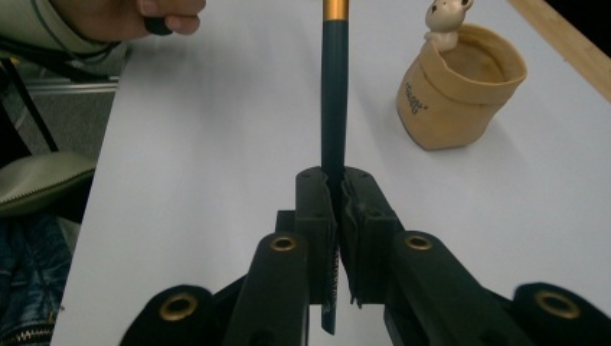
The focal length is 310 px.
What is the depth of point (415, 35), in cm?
37.9
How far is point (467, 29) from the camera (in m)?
0.253
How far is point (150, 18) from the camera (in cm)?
25.2
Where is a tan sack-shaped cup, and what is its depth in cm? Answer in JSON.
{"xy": [461, 82], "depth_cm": 21.7}
